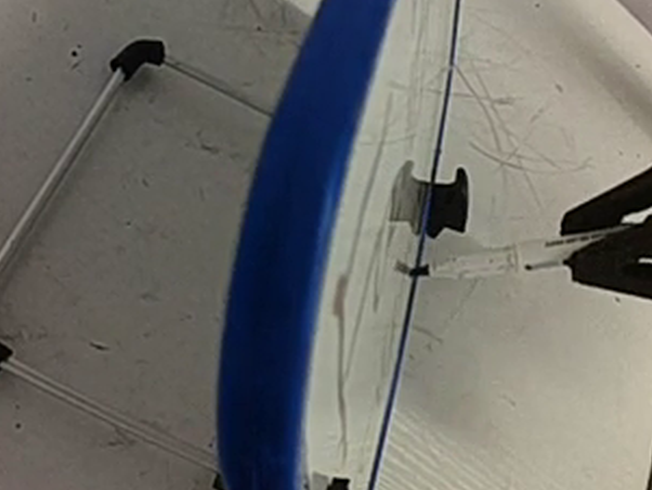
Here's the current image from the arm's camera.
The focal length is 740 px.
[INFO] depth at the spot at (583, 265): 23.0 centimeters.
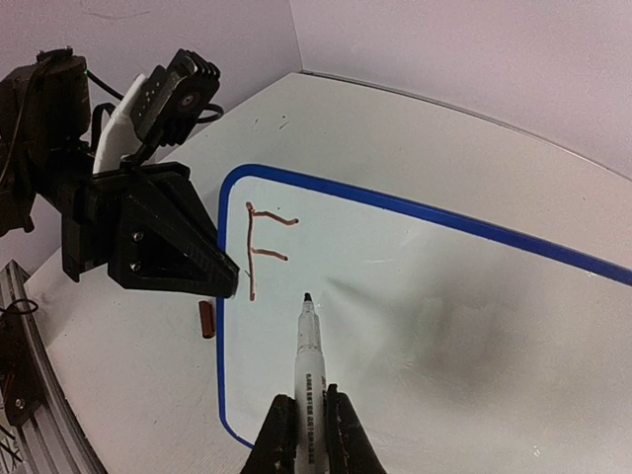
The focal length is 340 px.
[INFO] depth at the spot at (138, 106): 16.5 centimeters.
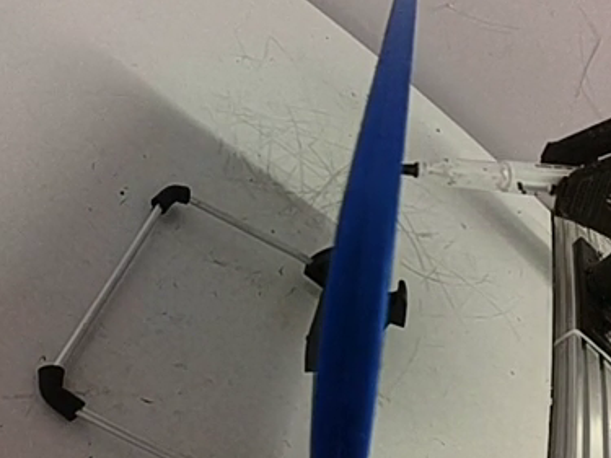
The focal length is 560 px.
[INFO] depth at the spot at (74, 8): 40.9 centimeters.
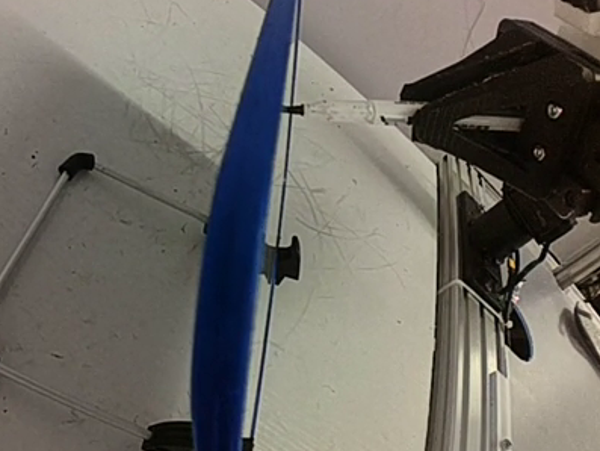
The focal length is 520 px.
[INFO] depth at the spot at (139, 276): 28.9 centimeters.
